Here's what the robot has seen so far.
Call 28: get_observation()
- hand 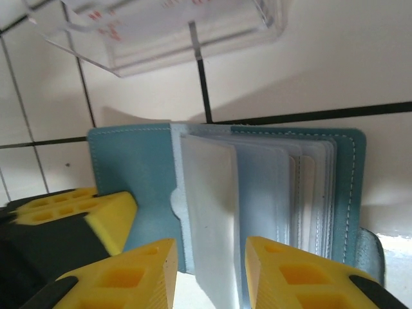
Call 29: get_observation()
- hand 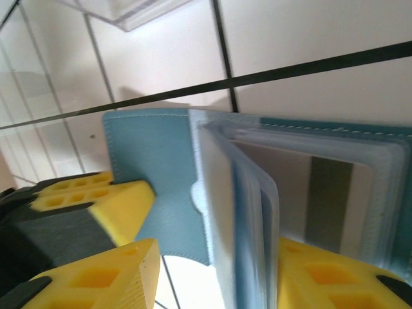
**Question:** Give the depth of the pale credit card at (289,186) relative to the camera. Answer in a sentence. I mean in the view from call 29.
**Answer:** The pale credit card at (289,186) appears at a camera distance of 9.3 cm.

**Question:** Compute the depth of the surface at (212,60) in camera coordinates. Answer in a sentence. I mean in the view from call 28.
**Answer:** From where the picture was taken, the surface at (212,60) is about 12.8 cm away.

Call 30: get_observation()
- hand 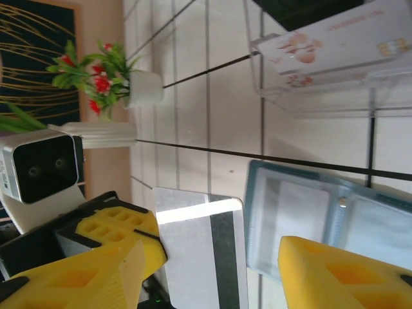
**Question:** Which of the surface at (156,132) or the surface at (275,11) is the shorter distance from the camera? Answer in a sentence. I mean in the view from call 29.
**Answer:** Of the surface at (156,132) and the surface at (275,11), the lower depth value goes to the surface at (275,11).

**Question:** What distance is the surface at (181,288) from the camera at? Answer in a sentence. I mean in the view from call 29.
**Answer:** Relative to the camera, the surface at (181,288) sits at a depth of 21.0 cm.

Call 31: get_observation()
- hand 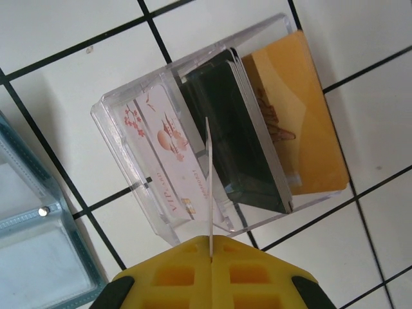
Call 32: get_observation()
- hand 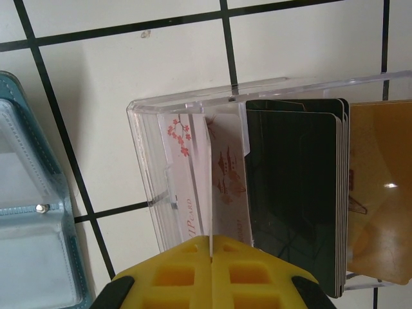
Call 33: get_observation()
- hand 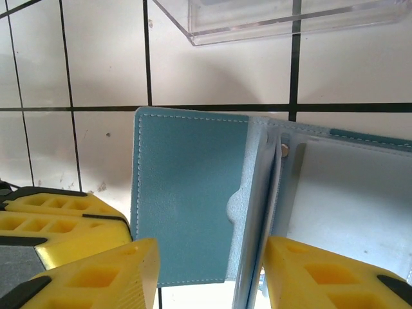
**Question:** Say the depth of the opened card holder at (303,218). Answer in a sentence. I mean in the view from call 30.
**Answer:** The opened card holder at (303,218) appears at a camera distance of 19.0 cm.

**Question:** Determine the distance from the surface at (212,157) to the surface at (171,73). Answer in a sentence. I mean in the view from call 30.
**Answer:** As the crow flies, the surface at (212,157) to the surface at (171,73) is 17.7 cm.

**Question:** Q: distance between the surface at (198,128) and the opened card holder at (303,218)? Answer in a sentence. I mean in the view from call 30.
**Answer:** The direct distance between the surface at (198,128) and the opened card holder at (303,218) works out to 20.1 cm.

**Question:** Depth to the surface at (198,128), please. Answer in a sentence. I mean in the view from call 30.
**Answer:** The camera sees the surface at (198,128) at a depth of 35.2 cm.

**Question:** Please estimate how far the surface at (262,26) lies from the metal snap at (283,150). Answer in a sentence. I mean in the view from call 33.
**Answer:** The real-world distance between the surface at (262,26) and the metal snap at (283,150) is approximately 6.4 cm.

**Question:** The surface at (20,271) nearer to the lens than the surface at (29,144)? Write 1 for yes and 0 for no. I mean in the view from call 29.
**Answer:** 1

